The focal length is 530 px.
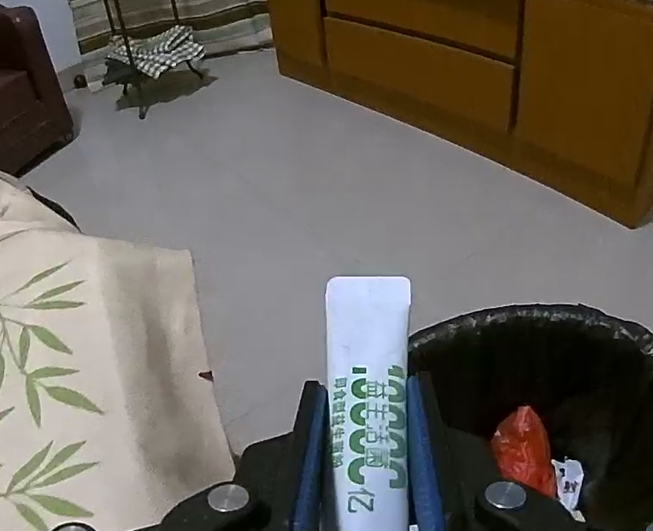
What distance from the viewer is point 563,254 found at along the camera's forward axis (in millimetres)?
1025

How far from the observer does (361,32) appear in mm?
1387

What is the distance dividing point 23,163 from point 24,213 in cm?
152.7

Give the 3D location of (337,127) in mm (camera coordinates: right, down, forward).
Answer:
(29, -406, 1516)

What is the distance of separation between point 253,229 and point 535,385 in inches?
37.75

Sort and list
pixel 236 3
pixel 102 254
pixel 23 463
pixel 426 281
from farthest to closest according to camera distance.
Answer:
1. pixel 236 3
2. pixel 426 281
3. pixel 102 254
4. pixel 23 463

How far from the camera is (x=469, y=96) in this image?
1.224 meters

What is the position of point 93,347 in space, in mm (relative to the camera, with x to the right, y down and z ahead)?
(-92, 32, 190)

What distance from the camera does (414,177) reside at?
1.286 m

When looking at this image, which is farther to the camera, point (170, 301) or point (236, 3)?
point (236, 3)

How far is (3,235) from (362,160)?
1.152 m

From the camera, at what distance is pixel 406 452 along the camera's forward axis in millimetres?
105

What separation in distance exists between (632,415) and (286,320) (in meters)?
0.765

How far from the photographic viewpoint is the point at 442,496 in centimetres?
7.7

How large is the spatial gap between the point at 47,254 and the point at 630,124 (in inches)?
41.12

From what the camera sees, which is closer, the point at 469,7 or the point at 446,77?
the point at 469,7

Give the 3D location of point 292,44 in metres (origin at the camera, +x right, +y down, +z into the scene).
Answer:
(-0.125, -0.753, 1.687)

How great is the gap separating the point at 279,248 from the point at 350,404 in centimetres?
105.1

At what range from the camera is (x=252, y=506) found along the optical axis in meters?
0.075

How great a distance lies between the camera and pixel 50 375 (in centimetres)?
17.9

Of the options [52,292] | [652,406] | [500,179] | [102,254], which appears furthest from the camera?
[500,179]

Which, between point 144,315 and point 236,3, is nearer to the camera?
point 144,315

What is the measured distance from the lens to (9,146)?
151.8 cm
